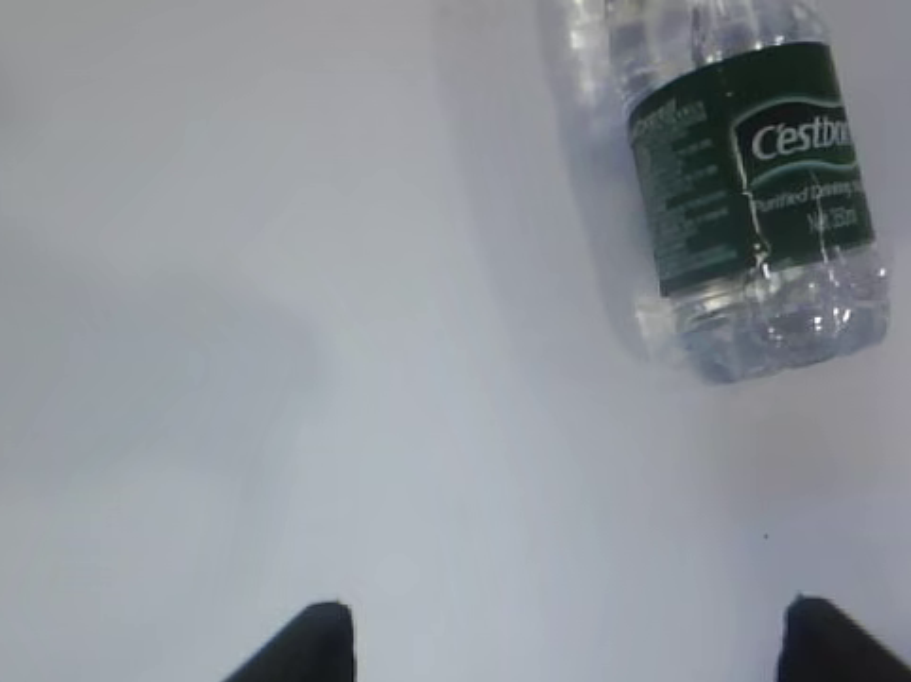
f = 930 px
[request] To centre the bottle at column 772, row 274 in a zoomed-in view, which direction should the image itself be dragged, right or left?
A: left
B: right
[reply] A
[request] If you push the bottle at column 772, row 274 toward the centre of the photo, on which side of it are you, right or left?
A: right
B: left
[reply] A
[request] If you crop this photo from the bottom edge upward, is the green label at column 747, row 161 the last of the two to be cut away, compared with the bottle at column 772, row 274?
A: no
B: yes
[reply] B
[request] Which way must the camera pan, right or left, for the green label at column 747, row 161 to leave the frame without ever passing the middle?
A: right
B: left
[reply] B
